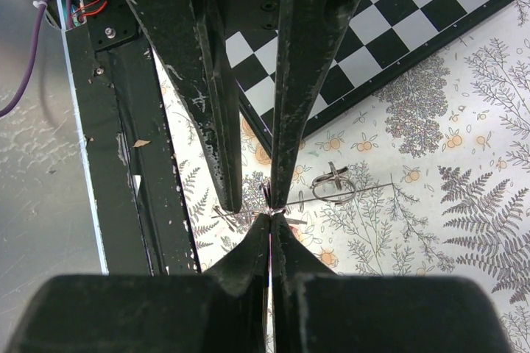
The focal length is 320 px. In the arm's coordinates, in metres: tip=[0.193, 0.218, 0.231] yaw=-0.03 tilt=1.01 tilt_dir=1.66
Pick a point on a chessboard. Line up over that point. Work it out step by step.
Chessboard: at (400, 29)
Where the gripper would land: (309, 219)
Gap right in the picture ~ 0.106 m
Gap up in the picture ~ 0.209 m
Picture right, in the arm's axes = (cos(yaw), sin(yaw)) = (cos(-0.03), sin(-0.03)) = (1.000, -0.030)
Picture up, in the arm's axes = (-sin(yaw), cos(yaw)) = (0.030, 1.000)
Move = gap right * picture right + gap up * picture up = 0.106 * (1.000, -0.030) + 0.209 * (0.030, 1.000) = (0.112, 0.206) m
Goal = tip + move = (0.193, 0.218) + (0.112, 0.206) = (0.305, 0.424) m
Distance to move = sqrt(0.112**2 + 0.206**2) = 0.234 m
Already lined up (within 0.02 m)? 0.234 >= 0.02, so no
